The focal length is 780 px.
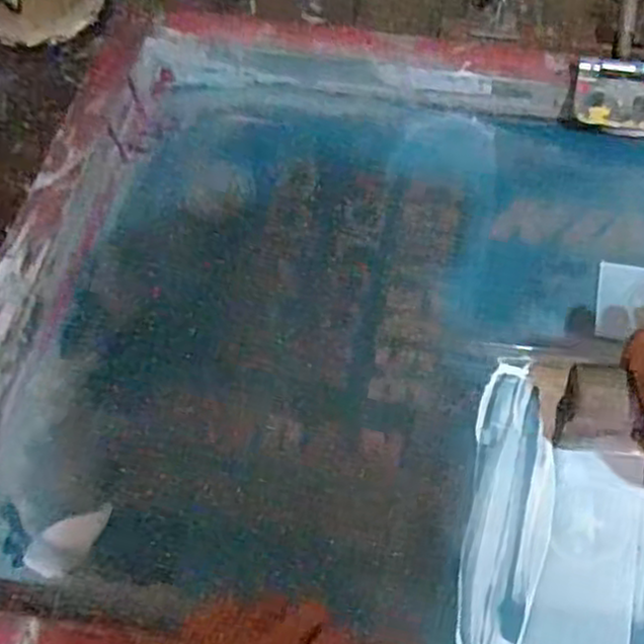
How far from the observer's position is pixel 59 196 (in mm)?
545

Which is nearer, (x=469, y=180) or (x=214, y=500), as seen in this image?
(x=214, y=500)

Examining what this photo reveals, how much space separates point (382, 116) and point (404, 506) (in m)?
0.295

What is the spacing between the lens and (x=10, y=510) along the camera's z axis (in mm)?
492

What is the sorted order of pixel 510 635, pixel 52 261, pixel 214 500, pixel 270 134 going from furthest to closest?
1. pixel 270 134
2. pixel 52 261
3. pixel 214 500
4. pixel 510 635

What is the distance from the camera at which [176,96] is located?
615 millimetres

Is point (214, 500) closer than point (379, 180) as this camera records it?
Yes

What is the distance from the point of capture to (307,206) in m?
0.554

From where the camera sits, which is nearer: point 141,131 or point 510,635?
point 510,635

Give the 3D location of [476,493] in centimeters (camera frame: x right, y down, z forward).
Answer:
(9.1, 10.1, 44.2)

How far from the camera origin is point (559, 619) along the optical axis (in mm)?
400

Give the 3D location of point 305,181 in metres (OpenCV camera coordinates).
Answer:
(-0.009, -0.098, 0.563)

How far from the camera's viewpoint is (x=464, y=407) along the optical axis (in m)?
0.469

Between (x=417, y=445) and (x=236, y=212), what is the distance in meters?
0.211

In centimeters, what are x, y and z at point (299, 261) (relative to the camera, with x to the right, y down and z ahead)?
(-1.3, -4.0, 53.5)

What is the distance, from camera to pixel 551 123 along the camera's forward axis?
1.828 ft

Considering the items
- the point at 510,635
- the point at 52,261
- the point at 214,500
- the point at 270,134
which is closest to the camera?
the point at 510,635

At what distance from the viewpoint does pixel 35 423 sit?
0.505 metres

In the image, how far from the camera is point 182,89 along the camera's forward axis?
618mm

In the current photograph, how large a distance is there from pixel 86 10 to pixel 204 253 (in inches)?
9.91

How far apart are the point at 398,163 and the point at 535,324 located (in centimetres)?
16.1

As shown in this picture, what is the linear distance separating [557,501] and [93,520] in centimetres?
27.1

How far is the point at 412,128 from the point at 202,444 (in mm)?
273
